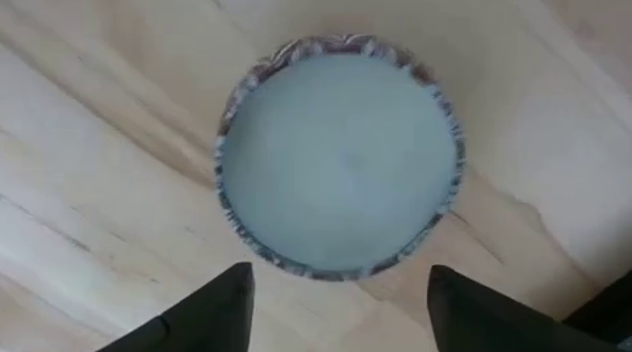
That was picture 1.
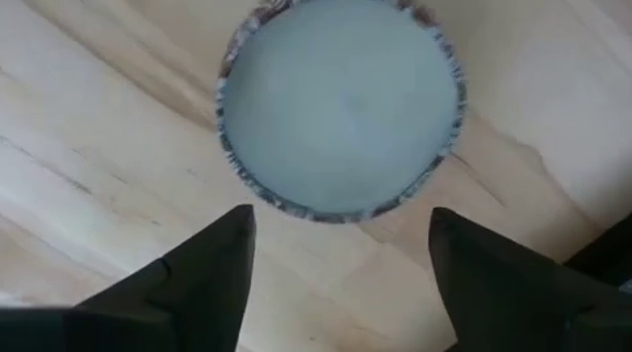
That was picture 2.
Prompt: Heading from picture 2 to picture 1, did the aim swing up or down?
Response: Up

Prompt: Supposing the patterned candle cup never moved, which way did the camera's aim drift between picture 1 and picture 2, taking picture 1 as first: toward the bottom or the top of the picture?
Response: The bottom

